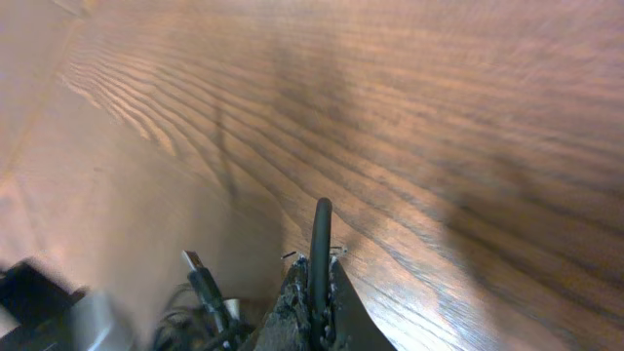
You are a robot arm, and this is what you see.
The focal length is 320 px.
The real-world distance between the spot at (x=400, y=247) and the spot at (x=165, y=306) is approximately 7.4 in.
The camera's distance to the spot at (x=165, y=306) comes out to 9.3 in.
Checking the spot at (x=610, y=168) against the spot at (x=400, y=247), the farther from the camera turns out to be the spot at (x=400, y=247).
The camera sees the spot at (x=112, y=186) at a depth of 13.3 in.
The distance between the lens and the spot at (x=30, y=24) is 21.9 in.
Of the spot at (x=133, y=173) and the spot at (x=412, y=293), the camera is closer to the spot at (x=412, y=293).
